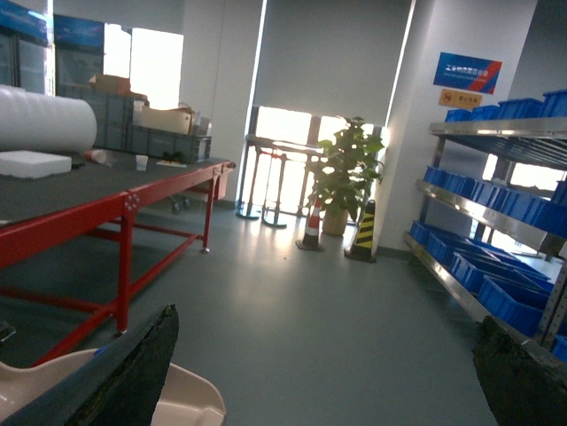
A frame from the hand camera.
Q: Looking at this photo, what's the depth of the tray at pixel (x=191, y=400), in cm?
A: roughly 37.8cm
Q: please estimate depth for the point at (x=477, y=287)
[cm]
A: roughly 244.5cm
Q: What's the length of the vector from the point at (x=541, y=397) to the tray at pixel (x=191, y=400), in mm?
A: roughly 376mm
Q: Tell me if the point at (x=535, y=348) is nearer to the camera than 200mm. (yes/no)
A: yes
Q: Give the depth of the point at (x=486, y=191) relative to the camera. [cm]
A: roughly 247.7cm
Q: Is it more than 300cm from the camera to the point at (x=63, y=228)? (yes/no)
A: no
